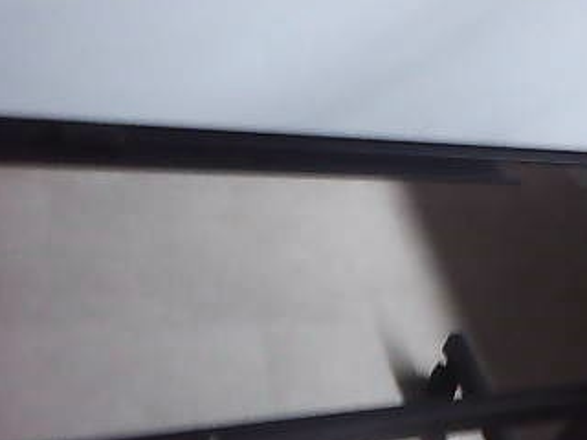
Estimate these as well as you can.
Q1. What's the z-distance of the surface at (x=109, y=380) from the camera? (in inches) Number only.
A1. 48.7

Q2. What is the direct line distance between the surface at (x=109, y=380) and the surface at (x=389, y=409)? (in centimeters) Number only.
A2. 52.5

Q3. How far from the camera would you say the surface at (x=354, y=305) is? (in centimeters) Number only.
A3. 145.2

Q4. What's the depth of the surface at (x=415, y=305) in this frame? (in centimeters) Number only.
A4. 148.0

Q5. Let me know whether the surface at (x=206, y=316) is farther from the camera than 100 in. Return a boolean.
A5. false

